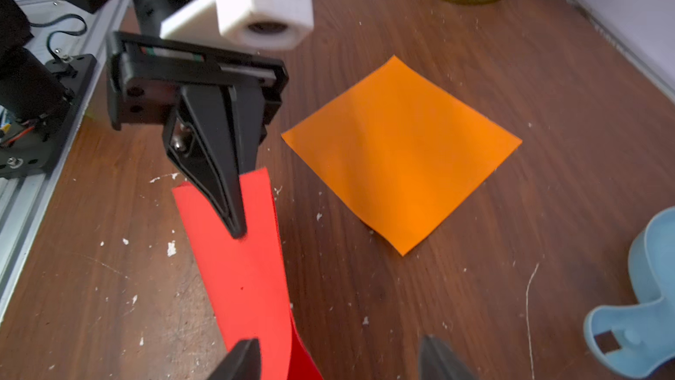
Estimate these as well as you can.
the orange square paper at pixel <399, 147> width estimate = 19.1 centimeters
distance the red paper at pixel <257, 297> to the orange square paper at pixel <399, 147> = 23.2 centimeters
the orange square paper at pixel <399, 147> distance from lens = 32.8 centimeters
camera-to-red paper at pixel <257, 297> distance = 15.4 centimeters
